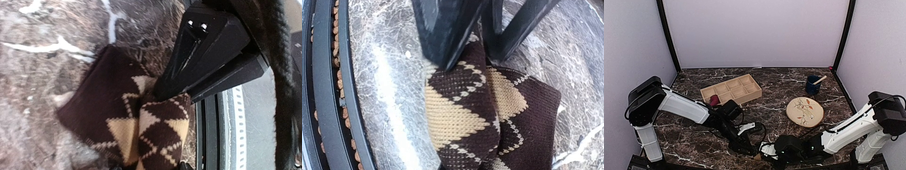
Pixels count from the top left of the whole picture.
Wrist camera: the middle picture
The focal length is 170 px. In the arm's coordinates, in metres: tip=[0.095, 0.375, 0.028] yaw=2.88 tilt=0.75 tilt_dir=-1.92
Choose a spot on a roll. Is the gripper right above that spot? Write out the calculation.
Roll: at (462, 109)
Where the gripper would land: (459, 166)
Offset right in the picture ≈ -0.001 m
Offset up in the picture ≈ 0.026 m
Picture right, in the arm's axes = (cos(yaw), sin(yaw)) = (cos(2.88), sin(2.88)) = (-0.966, 0.259)
Picture up, in the arm's axes = (-sin(yaw), cos(yaw)) = (-0.259, -0.966)
Move = offset right * picture right + offset up * picture up = -0.001 * (-0.966, 0.259) + 0.026 * (-0.259, -0.966) = (-0.006, -0.025) m
Target = tip + move = (0.095, 0.375) + (-0.006, -0.025) = (0.089, 0.350) m
Distance to move = sqrt((-0.006)^2 + (-0.025)^2) = 0.026 m
Lined up (within 0.02 m)? 0.026 >= 0.02, so no
